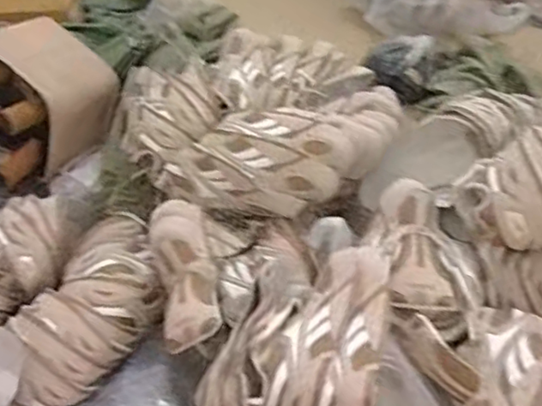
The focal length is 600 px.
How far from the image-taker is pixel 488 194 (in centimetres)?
87.5

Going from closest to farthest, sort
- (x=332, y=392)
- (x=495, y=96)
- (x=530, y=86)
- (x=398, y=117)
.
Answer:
(x=332, y=392)
(x=495, y=96)
(x=398, y=117)
(x=530, y=86)

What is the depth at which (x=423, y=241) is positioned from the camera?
927mm

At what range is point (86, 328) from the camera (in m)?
0.853

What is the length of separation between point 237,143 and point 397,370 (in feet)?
1.478

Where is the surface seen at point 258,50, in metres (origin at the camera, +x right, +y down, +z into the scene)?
(-0.027, -0.328, 1.281)

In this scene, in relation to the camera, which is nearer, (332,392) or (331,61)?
(332,392)

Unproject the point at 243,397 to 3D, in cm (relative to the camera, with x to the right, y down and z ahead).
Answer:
(-3.3, 23.4, 71.8)

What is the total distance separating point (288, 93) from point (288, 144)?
0.757 ft

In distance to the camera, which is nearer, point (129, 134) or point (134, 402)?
point (134, 402)

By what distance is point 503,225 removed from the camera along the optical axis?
84.4 centimetres

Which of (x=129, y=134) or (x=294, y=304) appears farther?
(x=129, y=134)

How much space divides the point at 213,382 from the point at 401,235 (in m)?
0.362

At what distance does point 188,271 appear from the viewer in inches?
33.96

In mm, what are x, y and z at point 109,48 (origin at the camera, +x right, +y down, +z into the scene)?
(-422, -405, 1546)

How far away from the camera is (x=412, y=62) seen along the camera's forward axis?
1.623 m

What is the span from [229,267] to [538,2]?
168.6 centimetres

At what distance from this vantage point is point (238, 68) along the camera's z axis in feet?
3.977

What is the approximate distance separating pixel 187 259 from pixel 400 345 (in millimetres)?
324

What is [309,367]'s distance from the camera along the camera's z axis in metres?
0.696

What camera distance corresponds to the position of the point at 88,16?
2.240 m

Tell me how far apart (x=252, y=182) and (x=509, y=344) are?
1.475 feet

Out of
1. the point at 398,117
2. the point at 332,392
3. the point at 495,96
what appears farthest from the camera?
the point at 398,117
